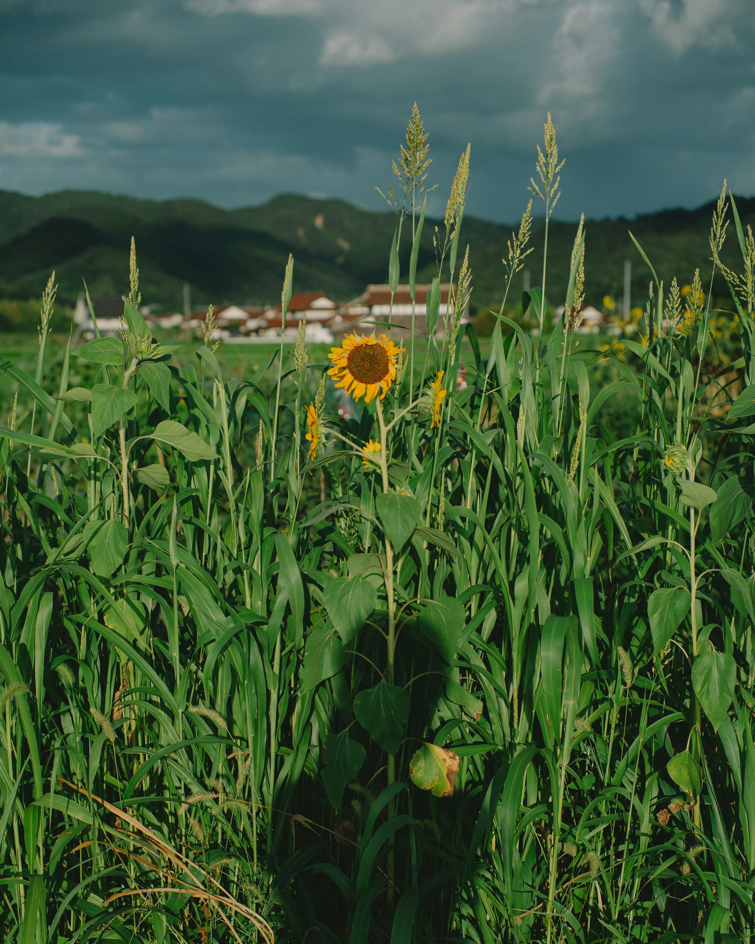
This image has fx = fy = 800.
Judging from the image, the feathery grass plume near (460, 304) is about 1 foot long.
The feathery grass plume near (460, 304) sits 6 feet from the camera.
In this image, the depth of the sunflower near (364, 365) is roughly 6 feet.
Seen from the camera, the broad green leaf near (341, 765) lies at a depth of 5 feet.
